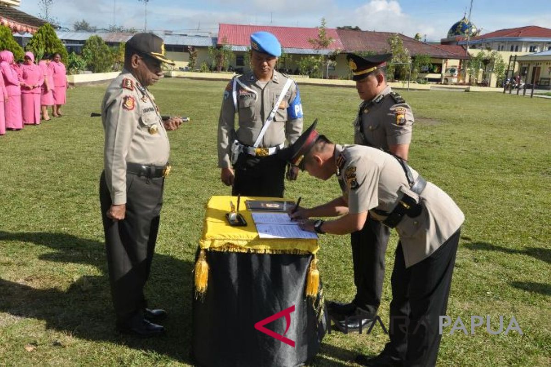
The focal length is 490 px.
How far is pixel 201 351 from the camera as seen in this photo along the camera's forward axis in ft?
10.1

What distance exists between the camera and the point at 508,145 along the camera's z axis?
42.5ft

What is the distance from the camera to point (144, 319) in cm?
354

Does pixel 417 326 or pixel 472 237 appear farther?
pixel 472 237

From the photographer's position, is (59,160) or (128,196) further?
(59,160)

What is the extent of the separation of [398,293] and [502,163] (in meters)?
8.40

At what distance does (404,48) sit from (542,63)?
59.1ft

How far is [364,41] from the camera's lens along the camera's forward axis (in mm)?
57656

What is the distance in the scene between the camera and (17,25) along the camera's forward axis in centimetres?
1922

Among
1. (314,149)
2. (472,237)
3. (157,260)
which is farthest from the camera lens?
(472,237)

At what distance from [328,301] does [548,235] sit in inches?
140

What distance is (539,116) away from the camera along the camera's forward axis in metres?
20.9

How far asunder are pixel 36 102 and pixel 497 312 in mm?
12198

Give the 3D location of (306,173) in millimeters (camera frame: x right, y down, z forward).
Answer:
(569, -181, 8961)

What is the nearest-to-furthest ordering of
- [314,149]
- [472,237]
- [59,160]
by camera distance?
[314,149]
[472,237]
[59,160]

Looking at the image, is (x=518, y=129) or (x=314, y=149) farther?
(x=518, y=129)

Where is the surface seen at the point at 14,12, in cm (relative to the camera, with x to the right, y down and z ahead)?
(-1199, -788, 2242)

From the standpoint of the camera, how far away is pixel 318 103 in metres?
22.6

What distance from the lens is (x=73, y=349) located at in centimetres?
332

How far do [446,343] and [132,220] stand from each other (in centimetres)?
246

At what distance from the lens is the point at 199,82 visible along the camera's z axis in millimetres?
36188

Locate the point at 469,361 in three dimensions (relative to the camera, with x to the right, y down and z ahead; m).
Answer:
(1.36, 1.25, 3.42)

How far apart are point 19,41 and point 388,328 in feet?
109
